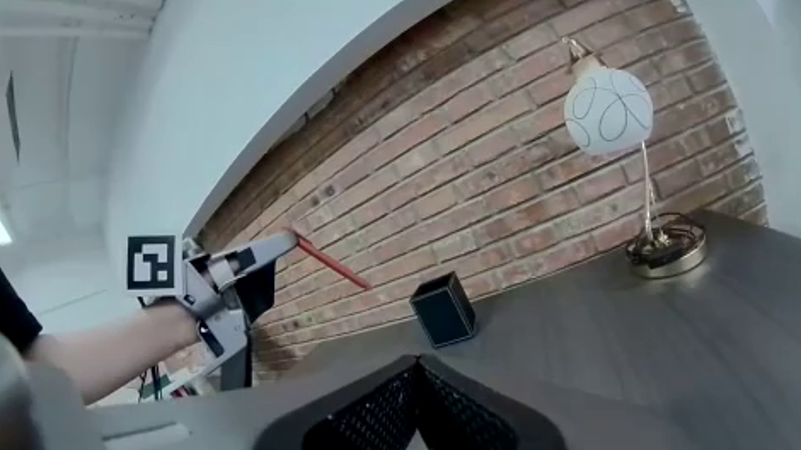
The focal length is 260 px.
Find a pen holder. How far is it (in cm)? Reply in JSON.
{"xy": [443, 309], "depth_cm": 47.3}
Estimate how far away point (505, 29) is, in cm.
48.2
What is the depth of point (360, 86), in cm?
63.2
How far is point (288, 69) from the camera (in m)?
0.543
